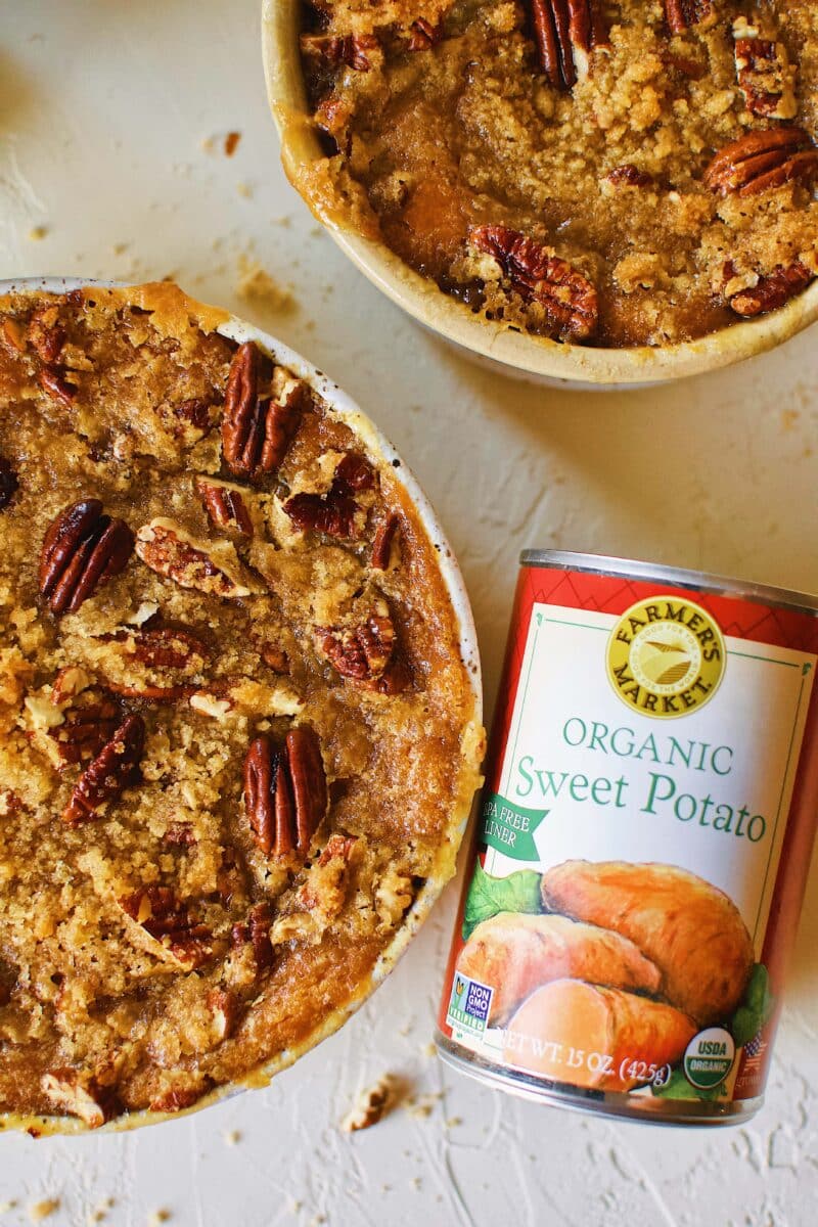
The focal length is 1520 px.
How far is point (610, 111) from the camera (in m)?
0.35
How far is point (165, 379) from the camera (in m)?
0.35
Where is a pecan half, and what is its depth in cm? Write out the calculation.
Position in the image: (258, 415)
Endpoints: (257, 480), (258, 346)
Span in the image = sqrt((258 - 257)^2 + (480 - 346)^2) = 134 px
Physical span: about 3.0 cm
Distance = focal length * physical span / span in the image = 1520 * 3.0 / 134 = 34.0 cm
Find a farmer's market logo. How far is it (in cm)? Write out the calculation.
Position in the image: (666, 656)
Endpoints: (653, 716), (677, 597)
Span in the image = sqrt((677 - 653)^2 + (716 - 597)^2) = 121 px
Physical span: about 2.6 cm
Distance = focal length * physical span / span in the image = 1520 * 2.6 / 121 = 32.7 cm
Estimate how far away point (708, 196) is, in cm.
35.8
